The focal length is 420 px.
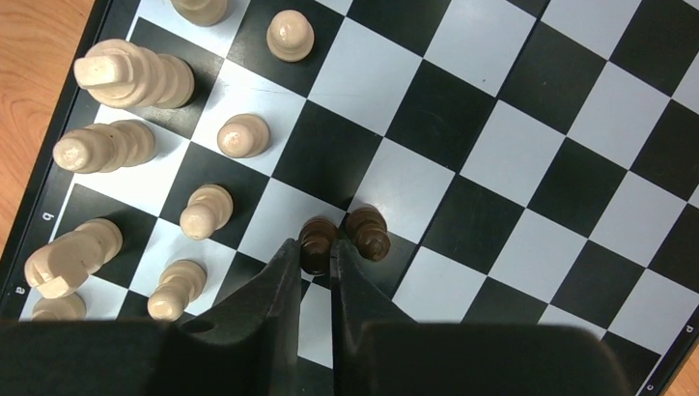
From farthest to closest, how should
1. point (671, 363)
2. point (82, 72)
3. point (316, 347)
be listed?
point (671, 363), point (316, 347), point (82, 72)

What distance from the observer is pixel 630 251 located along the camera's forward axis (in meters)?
0.178

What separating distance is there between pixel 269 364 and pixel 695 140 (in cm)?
19.1

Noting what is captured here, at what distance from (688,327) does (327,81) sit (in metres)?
0.192

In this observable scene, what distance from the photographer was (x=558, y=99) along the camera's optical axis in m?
0.160

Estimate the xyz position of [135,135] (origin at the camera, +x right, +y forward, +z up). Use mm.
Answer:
(-71, 134, 21)

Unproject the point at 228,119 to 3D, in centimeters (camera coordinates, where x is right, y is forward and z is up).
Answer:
(-4.4, 14.7, 2.8)

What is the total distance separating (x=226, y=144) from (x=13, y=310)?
4.43 inches

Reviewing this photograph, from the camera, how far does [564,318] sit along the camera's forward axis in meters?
0.181

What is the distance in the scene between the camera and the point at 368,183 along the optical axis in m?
0.158

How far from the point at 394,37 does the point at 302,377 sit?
5.47 inches

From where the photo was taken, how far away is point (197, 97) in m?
0.144

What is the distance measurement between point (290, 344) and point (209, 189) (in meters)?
0.070

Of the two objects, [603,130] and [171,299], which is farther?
[603,130]

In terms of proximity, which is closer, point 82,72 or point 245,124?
point 82,72

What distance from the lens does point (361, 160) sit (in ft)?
0.512

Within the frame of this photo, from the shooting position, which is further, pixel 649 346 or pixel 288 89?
pixel 649 346

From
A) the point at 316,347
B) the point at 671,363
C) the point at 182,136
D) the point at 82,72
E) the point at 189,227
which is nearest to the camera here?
the point at 82,72

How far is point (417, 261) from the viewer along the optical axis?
0.167m

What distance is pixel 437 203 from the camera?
6.42 inches

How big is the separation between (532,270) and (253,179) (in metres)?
0.119

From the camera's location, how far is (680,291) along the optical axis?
185 mm

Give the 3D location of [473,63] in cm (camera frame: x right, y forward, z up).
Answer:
(4.5, 15.4, 5.0)
